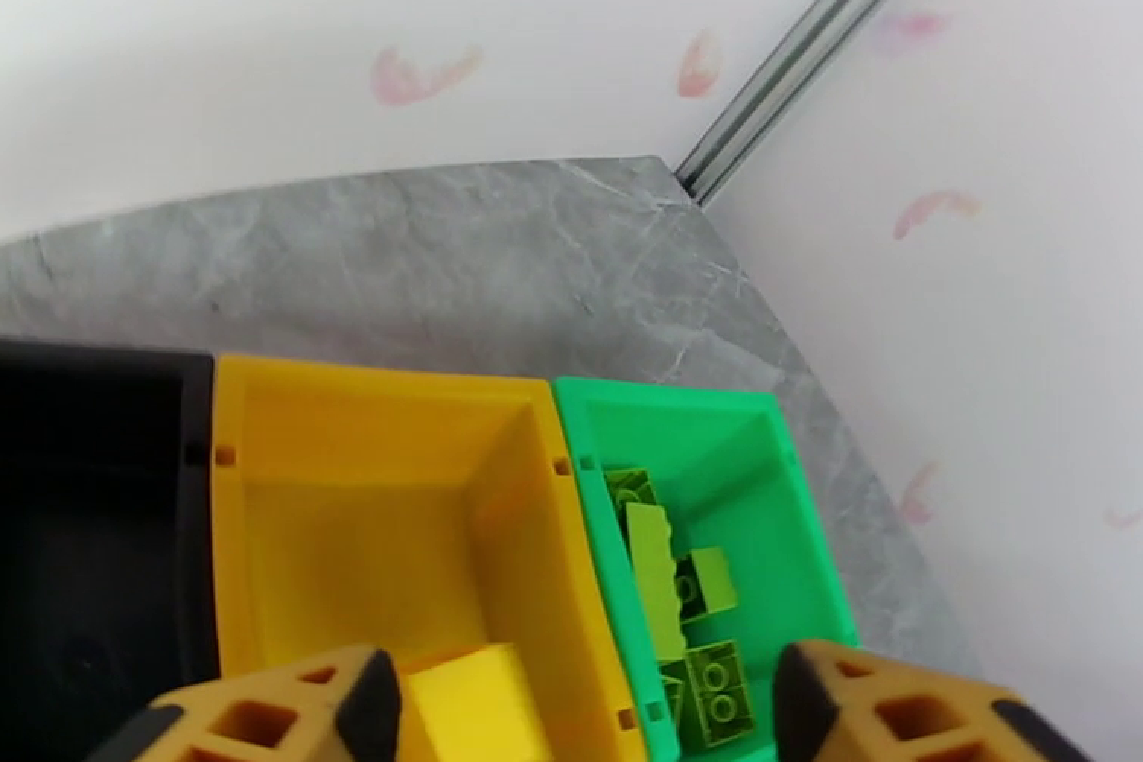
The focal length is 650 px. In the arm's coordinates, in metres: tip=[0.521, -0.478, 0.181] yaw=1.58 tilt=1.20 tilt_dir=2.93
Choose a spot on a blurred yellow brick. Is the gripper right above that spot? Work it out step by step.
Blurred yellow brick: at (464, 729)
Spot straight below the gripper: (436, 715)
Offset right in the picture ≈ 0.008 m
Offset up in the picture ≈ -0.003 m
Picture right, in the arm's axes = (cos(yaw), sin(yaw)) = (cos(1.58), sin(1.58)) = (-0.009, 1.000)
Picture up, in the arm's axes = (-sin(yaw), cos(yaw)) = (-1.000, -0.009)
Move = offset right × picture right + offset up × picture up = 0.008 × (-0.009, 1.000) + (-0.003) × (-1.000, -0.009) = (0.003, 0.008) m
Goal = tip + move = (0.521, -0.478) + (0.003, 0.008) = (0.524, -0.470) m
Distance to move = √(0.003² + 0.008²) = 0.009 m
Lined up (within 0.02 m)? 0.009 < 0.02, so yes
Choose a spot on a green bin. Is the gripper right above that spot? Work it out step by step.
Green bin: at (668, 411)
Spot straight below the gripper: (436, 715)
Offset right in the picture ≈ 0.084 m
Offset up in the picture ≈ 0.128 m
Picture right, in the arm's axes = (cos(yaw), sin(yaw)) = (cos(1.58), sin(1.58)) = (-0.009, 1.000)
Picture up, in the arm's axes = (-sin(yaw), cos(yaw)) = (-1.000, -0.009)
Move = offset right × picture right + offset up × picture up = 0.084 × (-0.009, 1.000) + 0.128 × (-1.000, -0.009) = (-0.129, 0.083) m
Goal = tip + move = (0.521, -0.478) + (-0.129, 0.083) = (0.392, -0.395) m
Distance to move = √((-0.129)² + 0.083²) = 0.153 m
Lined up (within 0.02 m)? 0.153 ≥ 0.02, so no
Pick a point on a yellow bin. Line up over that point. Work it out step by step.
Yellow bin: at (379, 387)
Spot straight below the gripper: (436, 715)
Offset right in the picture ≈ -0.031 m
Offset up in the picture ≈ 0.099 m
Picture right, in the arm's axes = (cos(yaw), sin(yaw)) = (cos(1.58), sin(1.58)) = (-0.009, 1.000)
Picture up, in the arm's axes = (-sin(yaw), cos(yaw)) = (-1.000, -0.009)
Move = offset right × picture right + offset up × picture up = -0.031 × (-0.009, 1.000) + 0.099 × (-1.000, -0.009) = (-0.099, -0.032) m
Goal = tip + move = (0.521, -0.478) + (-0.099, -0.032) = (0.422, -0.510) m
Distance to move = √((-0.099)² + (-0.032)²) = 0.104 m
Lined up to begin with (within 0.02 m)? 0.104 ≥ 0.02, so no
